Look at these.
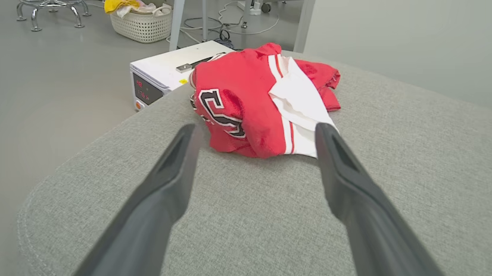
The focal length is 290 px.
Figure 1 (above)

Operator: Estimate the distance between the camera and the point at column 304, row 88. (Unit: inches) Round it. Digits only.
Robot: 12
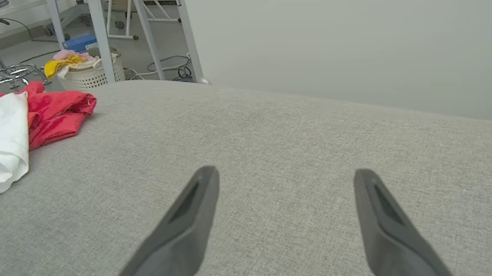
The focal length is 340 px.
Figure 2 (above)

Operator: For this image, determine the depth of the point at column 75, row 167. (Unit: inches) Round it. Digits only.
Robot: 15
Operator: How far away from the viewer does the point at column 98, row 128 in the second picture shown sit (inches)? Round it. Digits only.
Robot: 18
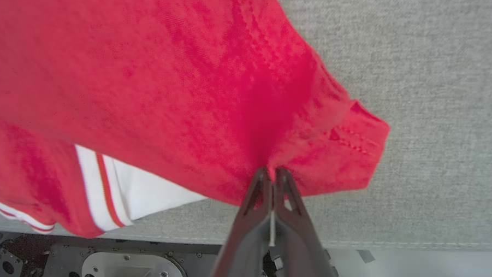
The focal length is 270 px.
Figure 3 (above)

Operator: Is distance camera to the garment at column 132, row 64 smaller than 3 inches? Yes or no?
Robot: no
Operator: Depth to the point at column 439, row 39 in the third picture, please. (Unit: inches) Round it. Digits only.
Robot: 4
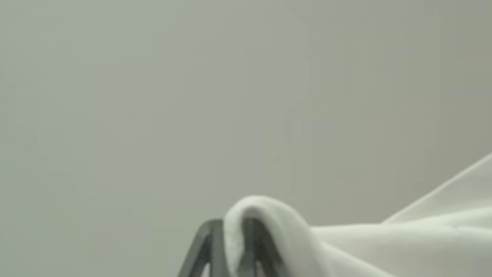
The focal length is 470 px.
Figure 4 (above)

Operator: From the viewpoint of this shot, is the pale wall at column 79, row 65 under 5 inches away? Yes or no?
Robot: no
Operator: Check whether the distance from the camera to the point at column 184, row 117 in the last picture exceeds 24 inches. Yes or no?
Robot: no
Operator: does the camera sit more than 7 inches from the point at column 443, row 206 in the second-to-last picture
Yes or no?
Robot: no
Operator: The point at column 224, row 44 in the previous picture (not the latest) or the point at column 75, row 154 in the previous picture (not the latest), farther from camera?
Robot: point at column 75, row 154 in the previous picture (not the latest)
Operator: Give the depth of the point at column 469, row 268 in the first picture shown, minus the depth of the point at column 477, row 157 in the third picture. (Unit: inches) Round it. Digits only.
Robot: 4
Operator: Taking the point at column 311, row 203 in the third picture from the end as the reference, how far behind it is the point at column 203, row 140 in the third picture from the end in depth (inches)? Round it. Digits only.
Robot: 4
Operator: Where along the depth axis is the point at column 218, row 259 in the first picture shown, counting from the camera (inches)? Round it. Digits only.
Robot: 9
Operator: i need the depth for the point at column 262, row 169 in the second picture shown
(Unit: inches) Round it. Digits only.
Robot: 12
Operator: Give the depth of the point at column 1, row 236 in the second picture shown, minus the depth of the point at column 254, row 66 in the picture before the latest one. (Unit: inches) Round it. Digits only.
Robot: 8
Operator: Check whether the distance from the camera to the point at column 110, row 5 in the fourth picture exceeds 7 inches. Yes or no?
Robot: yes
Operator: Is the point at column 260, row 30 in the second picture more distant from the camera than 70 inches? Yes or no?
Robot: no
